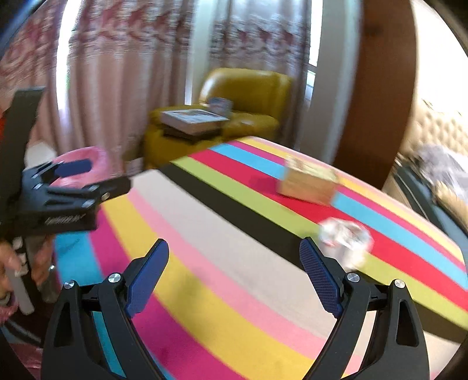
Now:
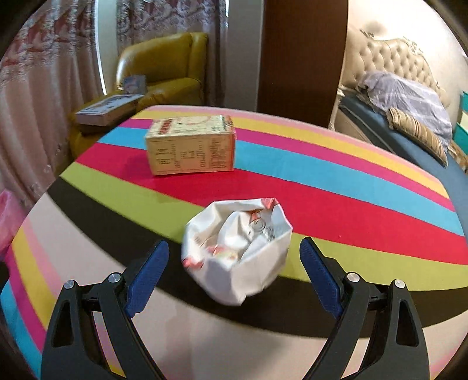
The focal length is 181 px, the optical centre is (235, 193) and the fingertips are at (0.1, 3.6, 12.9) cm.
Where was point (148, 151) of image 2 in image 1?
[285, 177]
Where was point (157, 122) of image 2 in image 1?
[287, 157]
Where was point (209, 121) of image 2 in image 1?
[325, 170]
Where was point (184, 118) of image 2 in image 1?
[307, 162]
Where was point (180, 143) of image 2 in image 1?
[308, 179]
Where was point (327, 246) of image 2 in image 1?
[381, 267]
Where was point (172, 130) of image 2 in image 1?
[305, 169]
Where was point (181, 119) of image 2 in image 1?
[306, 163]
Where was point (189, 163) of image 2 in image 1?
[305, 194]
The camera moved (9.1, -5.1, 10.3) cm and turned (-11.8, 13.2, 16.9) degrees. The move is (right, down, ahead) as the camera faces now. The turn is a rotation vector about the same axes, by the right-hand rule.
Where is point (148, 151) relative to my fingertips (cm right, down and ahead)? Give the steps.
In image 1: (285, 177)
Lens distortion: too large to triangulate
Depth ~ 17.9 cm
Right of the camera ~ -9.6 cm
Down from the camera ~ -4.6 cm
From the fingertips = (right, down, depth) - fingertips = (-9.6, -4.6, 17.9) - (0.1, 3.6, 12.9) = (-9.7, -8.2, 5.0) cm
Between the fingers? no
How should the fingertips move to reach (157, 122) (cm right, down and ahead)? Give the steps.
In image 1: (287, 157)
Lens distortion: too large to triangulate
Depth ~ 19.2 cm
Right of the camera ~ -9.5 cm
Down from the camera ~ -8.6 cm
From the fingertips = (right, down, depth) - fingertips = (-9.5, -8.6, 19.2) - (0.1, 3.6, 12.9) = (-9.6, -12.2, 6.3) cm
Between the fingers? no
